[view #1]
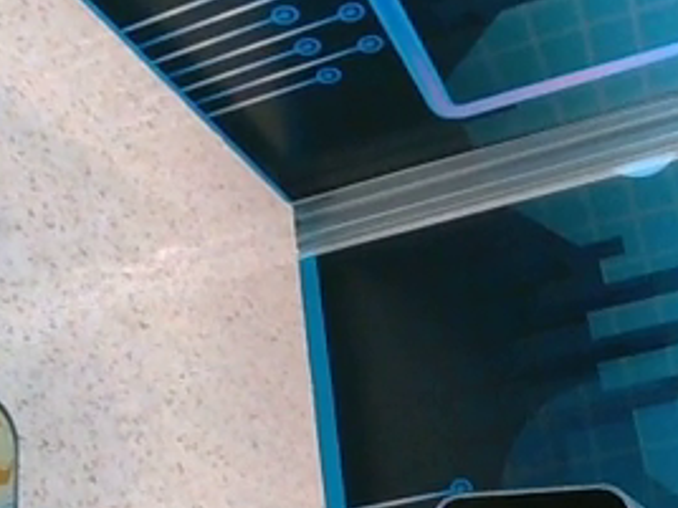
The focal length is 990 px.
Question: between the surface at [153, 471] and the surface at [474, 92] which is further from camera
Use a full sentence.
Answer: In terms of distance to the camera, between the surface at [153, 471] and the surface at [474, 92] the larger belongs to the surface at [474, 92].

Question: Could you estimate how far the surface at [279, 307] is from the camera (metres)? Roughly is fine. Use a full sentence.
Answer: In camera coordinates, the surface at [279, 307] has a depth of 0.75 m.

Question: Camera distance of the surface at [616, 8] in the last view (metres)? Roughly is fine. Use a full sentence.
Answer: The image puts the surface at [616, 8] in the last view at a depth of 0.68 m.

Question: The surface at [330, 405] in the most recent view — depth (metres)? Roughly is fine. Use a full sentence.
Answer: The camera is separated from the surface at [330, 405] in the most recent view by 0.82 m.

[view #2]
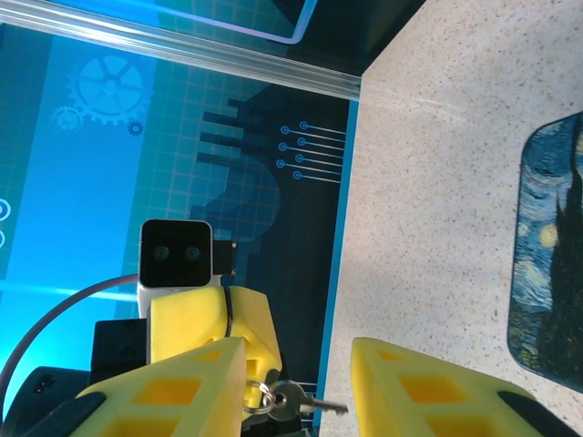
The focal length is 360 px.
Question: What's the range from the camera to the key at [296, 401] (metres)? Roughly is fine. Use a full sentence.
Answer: As far as I can tell, the key at [296, 401] is 0.12 m from the camera.

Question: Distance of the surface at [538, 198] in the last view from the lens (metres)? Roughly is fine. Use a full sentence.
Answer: Measured from the camera, the surface at [538, 198] in the last view is 0.18 m away.

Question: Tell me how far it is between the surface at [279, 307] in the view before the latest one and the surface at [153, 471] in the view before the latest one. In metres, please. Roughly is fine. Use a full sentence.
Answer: The actual distance between the surface at [279, 307] in the view before the latest one and the surface at [153, 471] in the view before the latest one is close to 0.25 m.

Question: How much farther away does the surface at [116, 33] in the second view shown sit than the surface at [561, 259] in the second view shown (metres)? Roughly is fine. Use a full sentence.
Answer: The depth of the surface at [116, 33] in the second view shown exceeds that of the surface at [561, 259] in the second view shown by 0.51 m.

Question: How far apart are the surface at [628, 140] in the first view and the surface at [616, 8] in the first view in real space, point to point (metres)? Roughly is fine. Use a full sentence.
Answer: Measured in 3D, the distance from the surface at [628, 140] in the first view to the surface at [616, 8] in the first view is 0.14 m.

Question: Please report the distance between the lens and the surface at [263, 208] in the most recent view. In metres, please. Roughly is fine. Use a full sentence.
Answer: The depth of the surface at [263, 208] in the most recent view is 0.74 m.

